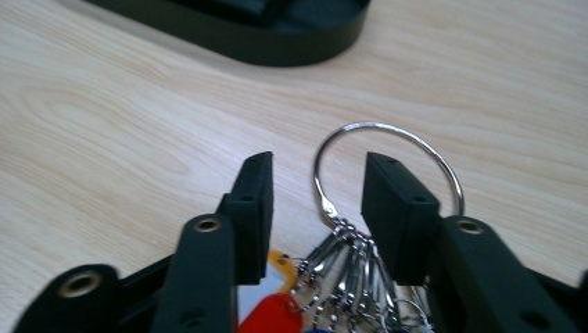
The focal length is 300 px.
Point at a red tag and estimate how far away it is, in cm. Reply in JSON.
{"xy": [276, 315], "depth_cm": 12.7}
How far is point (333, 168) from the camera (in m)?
0.176
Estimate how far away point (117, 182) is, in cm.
16.0
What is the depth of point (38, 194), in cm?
15.2
